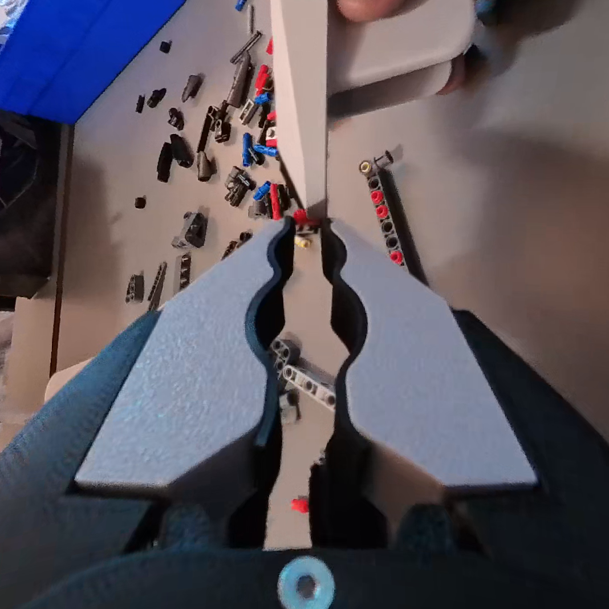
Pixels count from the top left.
**How big is the depth gap between pixel (142, 4) and the grey table at (592, 255)?
A: 22.8 centimeters
B: 40.8 centimeters
C: 12.8 centimeters**
A

**Can you see whether pixel (494, 226) or pixel (300, 238) is farther from the camera?
A: pixel (494, 226)
B: pixel (300, 238)**
B

**Quick one: depth of pixel (228, 74)?
A: 15.8 centimeters
B: 32.9 centimeters**
B

**Camera-to-pixel (188, 446) range?
A: 3.3 centimeters
B: 7.0 centimeters**
B

**How far away from the viewer does pixel (15, 475) sit?
A: 10.8 centimeters
B: 6.7 centimeters**
B

**From the grey table at (592, 255), how far is pixel (228, 74)?
A: 27.9 centimeters
B: 18.1 centimeters**
A

**How far is pixel (494, 226) from pixel (15, 475)?
A: 17.3 centimeters
B: 6.4 centimeters
C: 10.5 centimeters**
A

**camera to pixel (63, 43) distance pls
A: 71.6 centimeters
B: 42.0 centimeters**
B

